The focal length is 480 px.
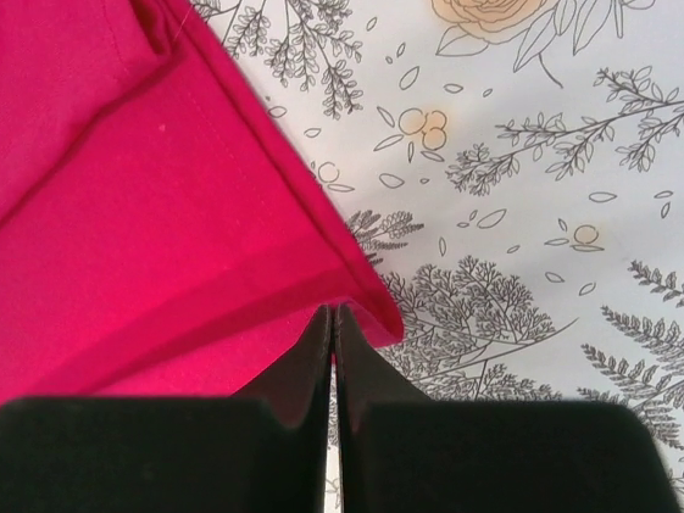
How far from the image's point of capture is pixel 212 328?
227mm

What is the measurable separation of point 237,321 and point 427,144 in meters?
0.117

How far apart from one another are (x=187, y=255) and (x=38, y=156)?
7.7cm

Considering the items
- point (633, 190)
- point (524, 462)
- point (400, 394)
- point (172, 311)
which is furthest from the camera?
point (172, 311)

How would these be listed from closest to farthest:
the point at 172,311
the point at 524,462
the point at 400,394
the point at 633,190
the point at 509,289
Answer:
the point at 524,462
the point at 400,394
the point at 633,190
the point at 509,289
the point at 172,311

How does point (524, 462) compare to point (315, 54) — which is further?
point (315, 54)

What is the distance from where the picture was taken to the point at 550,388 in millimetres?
196

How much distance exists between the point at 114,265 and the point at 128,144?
0.203ft

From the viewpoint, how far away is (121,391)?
0.871ft

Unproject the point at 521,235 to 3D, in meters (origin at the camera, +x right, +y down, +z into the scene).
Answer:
(0.064, -0.007, 0.172)

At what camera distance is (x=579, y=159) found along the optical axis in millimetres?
156

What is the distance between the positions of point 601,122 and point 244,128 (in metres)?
0.123

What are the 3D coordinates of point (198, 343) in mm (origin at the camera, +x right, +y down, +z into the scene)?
(-71, 42, 235)

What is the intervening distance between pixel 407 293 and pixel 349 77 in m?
0.086

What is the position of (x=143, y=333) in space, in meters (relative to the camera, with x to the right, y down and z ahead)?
(-0.101, 0.039, 0.241)

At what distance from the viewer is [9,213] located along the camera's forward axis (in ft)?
0.746

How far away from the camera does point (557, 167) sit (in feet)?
0.522

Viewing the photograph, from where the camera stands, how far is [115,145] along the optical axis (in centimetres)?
19.8

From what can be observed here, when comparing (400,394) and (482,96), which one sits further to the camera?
(482,96)

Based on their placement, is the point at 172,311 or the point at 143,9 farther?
the point at 172,311

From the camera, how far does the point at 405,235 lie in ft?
0.605

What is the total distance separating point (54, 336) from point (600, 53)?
0.283m

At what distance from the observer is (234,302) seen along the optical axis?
0.216 metres
